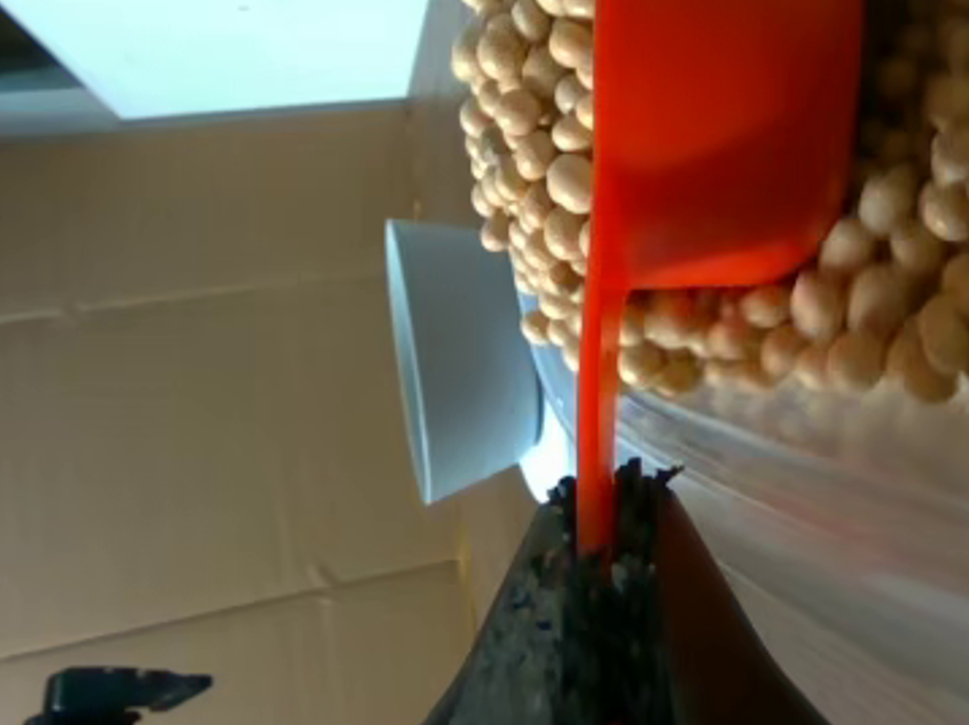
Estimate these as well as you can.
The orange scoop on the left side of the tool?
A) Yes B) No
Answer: B
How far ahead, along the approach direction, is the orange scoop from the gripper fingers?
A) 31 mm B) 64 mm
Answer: A
